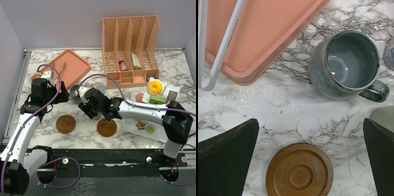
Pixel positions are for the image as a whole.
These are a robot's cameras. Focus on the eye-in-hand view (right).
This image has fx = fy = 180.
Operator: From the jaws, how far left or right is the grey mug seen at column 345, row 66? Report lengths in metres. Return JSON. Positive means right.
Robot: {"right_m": 0.056}
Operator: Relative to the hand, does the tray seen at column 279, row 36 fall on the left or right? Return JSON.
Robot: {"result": "left"}
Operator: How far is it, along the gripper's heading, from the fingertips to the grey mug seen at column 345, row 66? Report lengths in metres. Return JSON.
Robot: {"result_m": 0.163}
